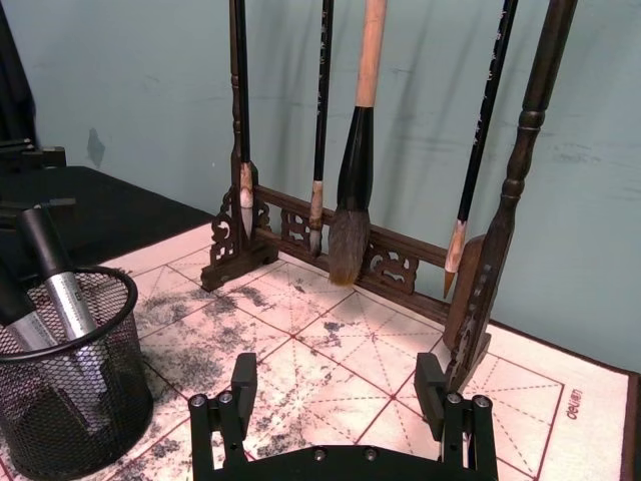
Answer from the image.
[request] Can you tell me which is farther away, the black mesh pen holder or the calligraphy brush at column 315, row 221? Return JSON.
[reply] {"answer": "calligraphy brush"}
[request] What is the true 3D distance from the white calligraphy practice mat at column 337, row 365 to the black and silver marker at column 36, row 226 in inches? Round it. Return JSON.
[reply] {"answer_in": 9}
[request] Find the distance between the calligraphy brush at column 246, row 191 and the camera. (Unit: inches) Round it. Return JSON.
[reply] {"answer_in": 15}
